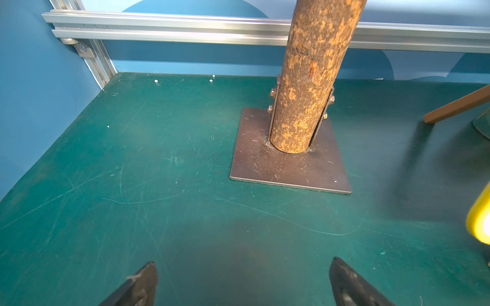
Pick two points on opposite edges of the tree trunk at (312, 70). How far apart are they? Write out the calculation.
Actual size ≈ 4.8 cm
Opposite edges: (284, 59), (334, 79)
Apparent size = √((334 − 284)² + (79 − 59)²) = 54 px
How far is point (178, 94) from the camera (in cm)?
30.2
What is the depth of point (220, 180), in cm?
20.0
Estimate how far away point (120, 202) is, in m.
0.182
